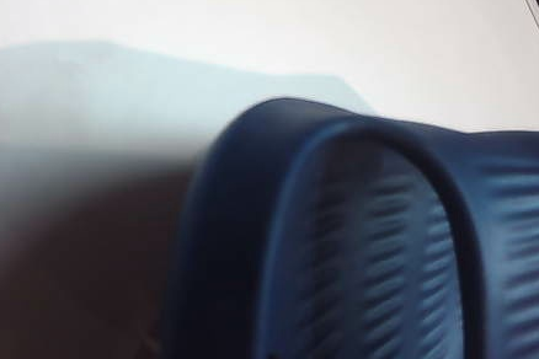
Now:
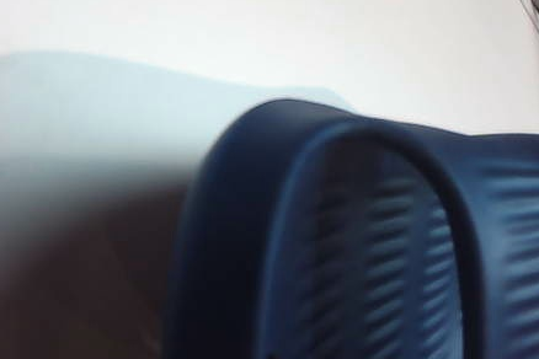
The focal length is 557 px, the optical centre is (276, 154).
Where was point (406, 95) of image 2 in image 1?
[432, 106]
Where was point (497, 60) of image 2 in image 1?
[512, 79]
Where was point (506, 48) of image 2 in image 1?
[521, 67]
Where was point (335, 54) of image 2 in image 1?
[374, 65]
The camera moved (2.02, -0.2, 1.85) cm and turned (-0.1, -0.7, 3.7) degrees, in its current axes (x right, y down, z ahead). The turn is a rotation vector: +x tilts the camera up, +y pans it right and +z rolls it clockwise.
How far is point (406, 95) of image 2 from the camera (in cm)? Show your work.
Same point in image 1: (432, 106)
Lens distortion: small
Corrected for the turn = (432, 106) rotated by (0.1, 0.7, -3.7) degrees = (436, 95)
Shift in x = 436 - 406 = 30 px
Pixels from centre = 436 - 276 = 160 px
Depth = (focal length * move right - pixels from centre * move ahead) / shift = (557 * 2.02 - 160 * 1.85) / 30 = (1125.14 - 296) / 30 = 829.14 / 30 = 27.6 cm
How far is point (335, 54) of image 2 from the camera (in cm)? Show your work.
Same point in image 1: (374, 65)
Lens distortion: small
Corrected for the turn = (374, 65) rotated by (0.1, 0.7, -3.7) degrees = (375, 57)
Shift in x = 375 - 335 = 40 px
Pixels from centre = 375 - 276 = 99 px
Depth = (focal length * move right - pixels from centre * move ahead) / shift = (557 * 2.02 - 99 * 1.85) / 40 = (1125.14 - 183.15) / 40 = 941.99 / 40 = 23.5 cm
